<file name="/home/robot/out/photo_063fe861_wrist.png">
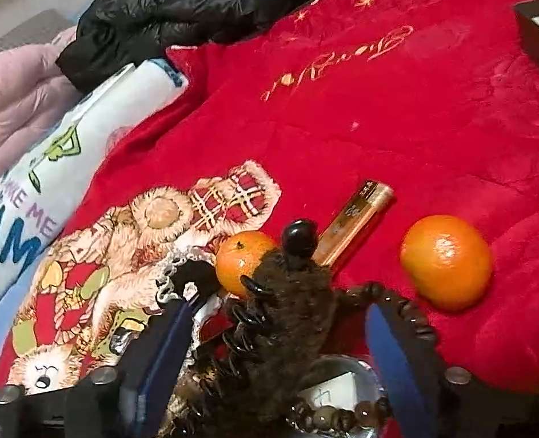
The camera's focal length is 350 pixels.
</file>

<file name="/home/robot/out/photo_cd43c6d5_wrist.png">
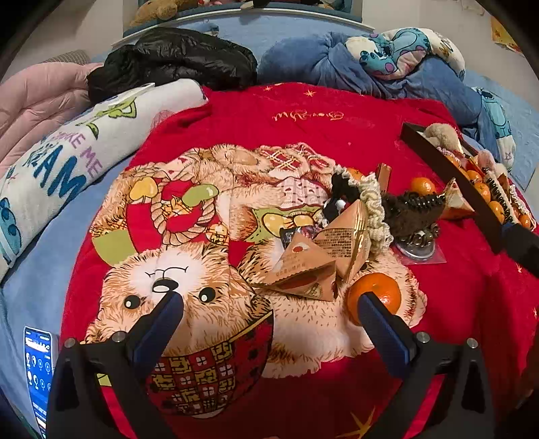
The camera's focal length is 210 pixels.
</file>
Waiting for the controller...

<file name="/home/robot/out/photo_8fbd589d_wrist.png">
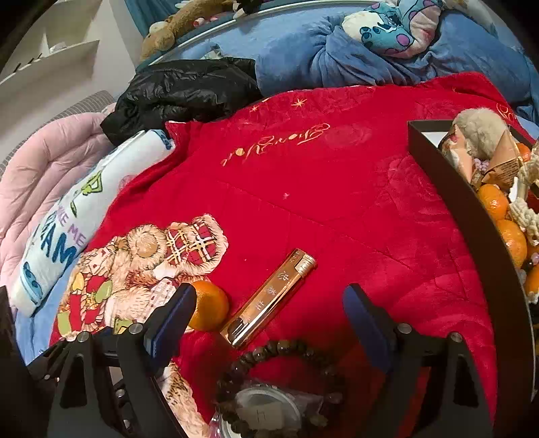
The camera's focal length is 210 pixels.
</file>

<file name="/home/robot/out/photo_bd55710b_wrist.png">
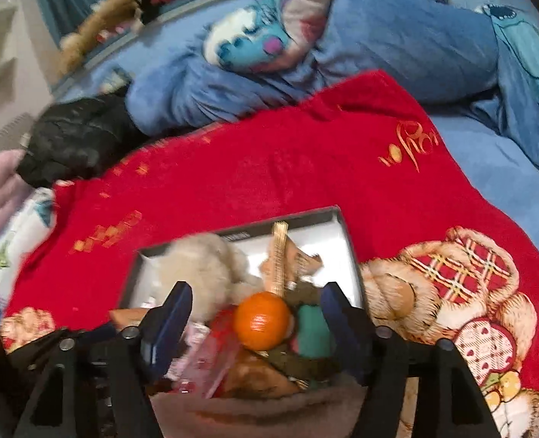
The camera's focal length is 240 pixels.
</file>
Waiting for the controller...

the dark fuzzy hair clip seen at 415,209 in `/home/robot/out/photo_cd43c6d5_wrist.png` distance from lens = 14.5 centimeters
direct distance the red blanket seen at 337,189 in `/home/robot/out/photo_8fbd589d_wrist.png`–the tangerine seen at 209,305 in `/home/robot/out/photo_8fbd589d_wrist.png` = 15.3 centimeters
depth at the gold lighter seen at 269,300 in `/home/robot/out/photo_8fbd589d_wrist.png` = 12.8 centimeters
